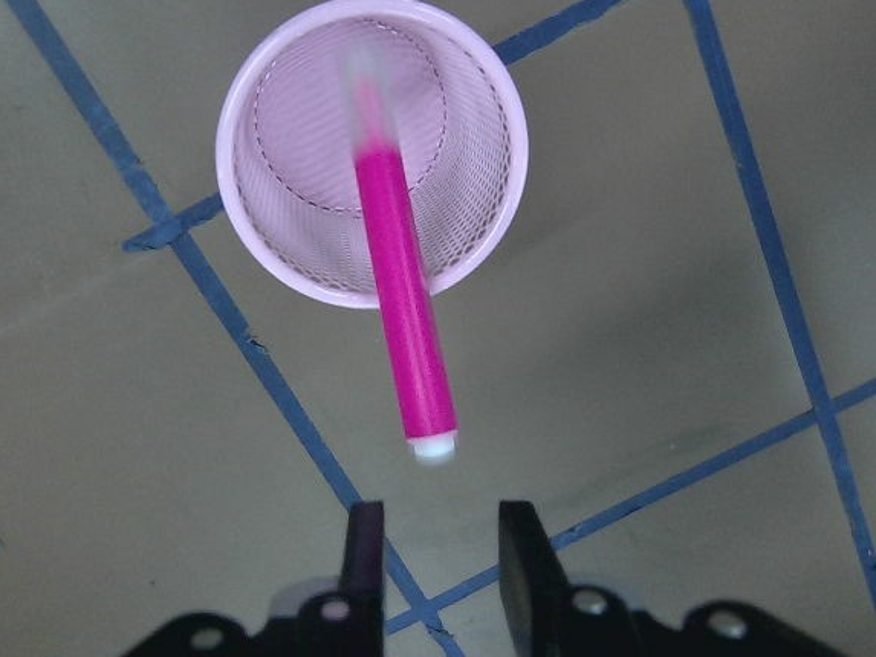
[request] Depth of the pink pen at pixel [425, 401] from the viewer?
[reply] Roughly 0.187 m from the viewpoint.
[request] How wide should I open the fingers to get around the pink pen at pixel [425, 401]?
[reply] The pink pen at pixel [425, 401]: about 0.014 m.
